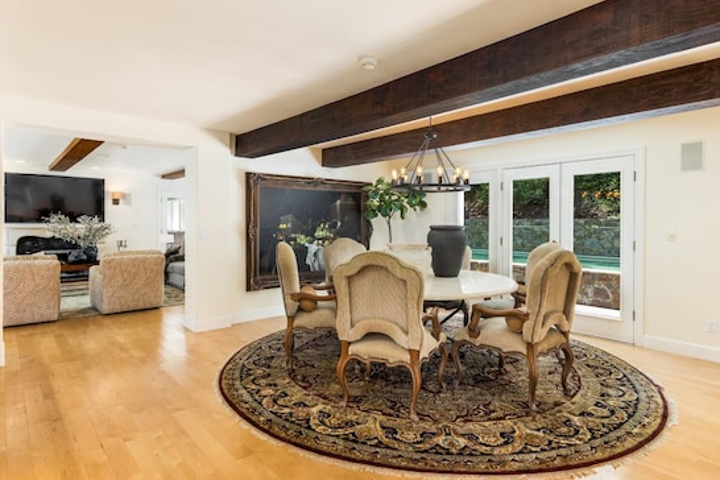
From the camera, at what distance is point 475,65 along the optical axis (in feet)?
8.29

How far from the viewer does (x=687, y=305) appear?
394 centimetres

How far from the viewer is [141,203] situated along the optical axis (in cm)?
956

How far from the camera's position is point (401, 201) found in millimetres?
5999

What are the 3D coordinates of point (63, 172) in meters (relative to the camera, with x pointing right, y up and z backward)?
(-6.29, 1.44, -8.64)

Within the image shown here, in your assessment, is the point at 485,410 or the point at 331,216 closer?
the point at 485,410

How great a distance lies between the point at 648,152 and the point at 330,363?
388cm

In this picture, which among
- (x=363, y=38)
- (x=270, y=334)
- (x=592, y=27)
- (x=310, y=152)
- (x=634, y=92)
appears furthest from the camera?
(x=310, y=152)

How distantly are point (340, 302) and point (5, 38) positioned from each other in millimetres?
2625

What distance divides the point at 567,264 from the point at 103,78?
3.71 m

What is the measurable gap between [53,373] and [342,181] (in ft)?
13.8

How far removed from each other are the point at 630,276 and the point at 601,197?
919 millimetres

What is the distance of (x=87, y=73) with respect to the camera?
9.93 feet

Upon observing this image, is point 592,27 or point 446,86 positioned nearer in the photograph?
point 592,27

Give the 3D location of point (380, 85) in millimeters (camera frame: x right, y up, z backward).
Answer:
(160, 1208, -3155)

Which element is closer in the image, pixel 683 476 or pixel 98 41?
pixel 683 476

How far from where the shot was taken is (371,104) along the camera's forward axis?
3255mm

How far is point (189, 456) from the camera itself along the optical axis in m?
2.21

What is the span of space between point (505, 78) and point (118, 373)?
372 centimetres

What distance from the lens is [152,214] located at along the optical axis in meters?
9.72

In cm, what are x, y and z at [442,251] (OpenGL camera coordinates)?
(78, -11, -380)

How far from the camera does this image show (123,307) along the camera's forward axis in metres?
5.69

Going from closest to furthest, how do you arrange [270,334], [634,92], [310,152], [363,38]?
[363,38] < [634,92] < [270,334] < [310,152]
